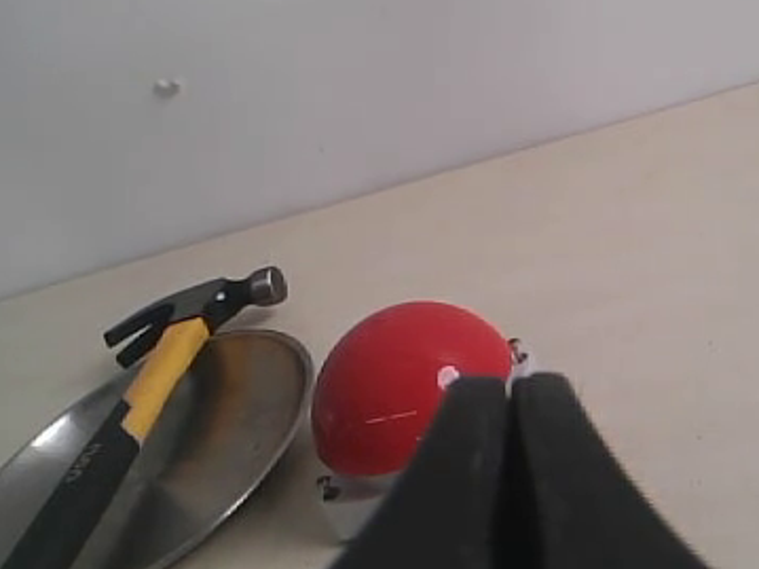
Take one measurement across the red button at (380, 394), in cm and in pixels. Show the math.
Actual size ≈ 8.9 cm
Edges: (317, 449), (476, 313)
Size in pixels = √((476 - 317)² + (449 - 313)²) = 209 px
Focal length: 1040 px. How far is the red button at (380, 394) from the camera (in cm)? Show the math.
Distance from the camera = focal length × actual size / size in pixels = 1040 × 8.9 / 209 = 44.3 cm
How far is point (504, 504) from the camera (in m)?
0.095
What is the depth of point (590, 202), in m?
0.632
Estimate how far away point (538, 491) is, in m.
0.091
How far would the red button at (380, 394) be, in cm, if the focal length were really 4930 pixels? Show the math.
Distance from the camera = focal length × actual size / size in pixels = 4930 × 8.9 / 209 = 209.9 cm
